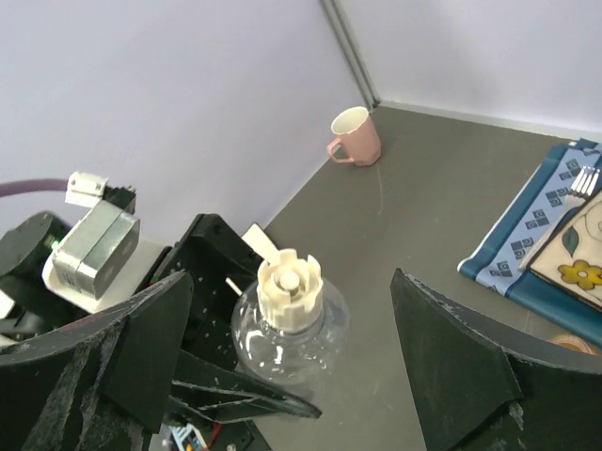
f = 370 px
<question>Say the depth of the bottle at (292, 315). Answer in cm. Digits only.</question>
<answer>17.4</answer>
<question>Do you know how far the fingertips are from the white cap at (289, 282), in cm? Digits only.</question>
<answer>2.8</answer>
